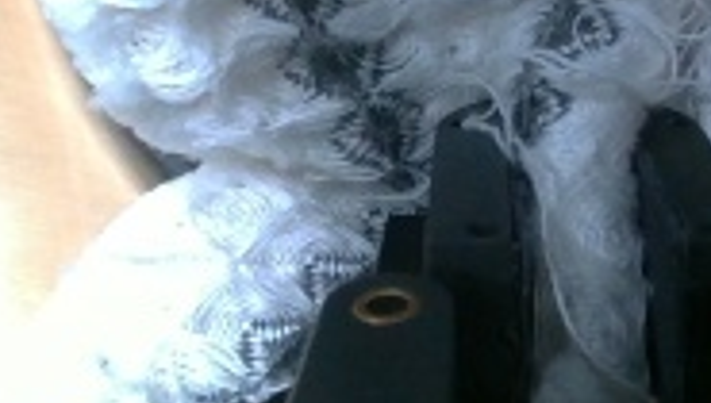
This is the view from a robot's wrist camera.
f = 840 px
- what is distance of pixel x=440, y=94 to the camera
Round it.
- That's 9 cm.
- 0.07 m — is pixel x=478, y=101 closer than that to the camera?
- Nope.
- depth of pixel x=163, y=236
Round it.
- Pixel x=163, y=236 sits about 10 cm away.
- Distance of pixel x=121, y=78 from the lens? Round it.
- 10 cm from the camera.
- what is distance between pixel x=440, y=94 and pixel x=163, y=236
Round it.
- That's roughly 3 cm.
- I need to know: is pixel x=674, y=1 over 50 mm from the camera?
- Yep.
